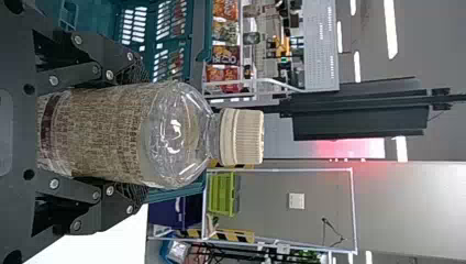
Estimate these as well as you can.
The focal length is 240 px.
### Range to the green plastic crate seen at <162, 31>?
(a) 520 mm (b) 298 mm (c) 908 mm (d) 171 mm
a

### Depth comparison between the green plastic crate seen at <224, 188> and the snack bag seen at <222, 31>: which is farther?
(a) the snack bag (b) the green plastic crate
b

